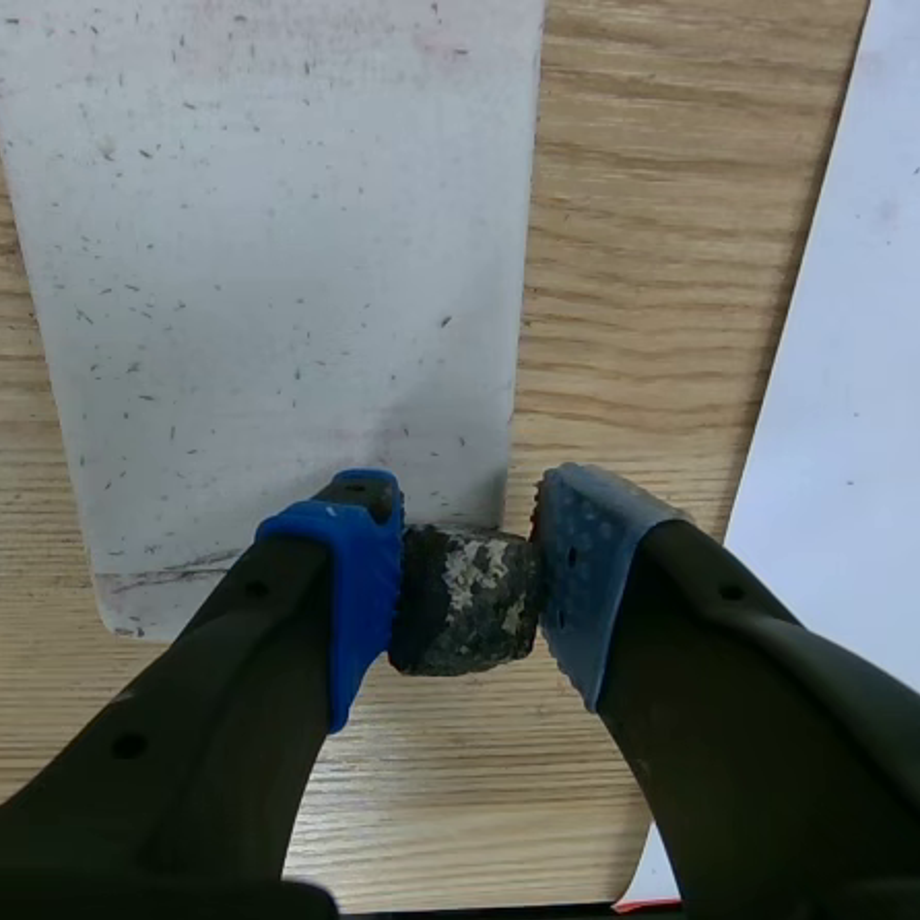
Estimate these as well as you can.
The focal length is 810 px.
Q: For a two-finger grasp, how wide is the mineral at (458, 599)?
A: Close to 0.9 inches.
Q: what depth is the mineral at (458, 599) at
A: 4.9 inches, roughly.
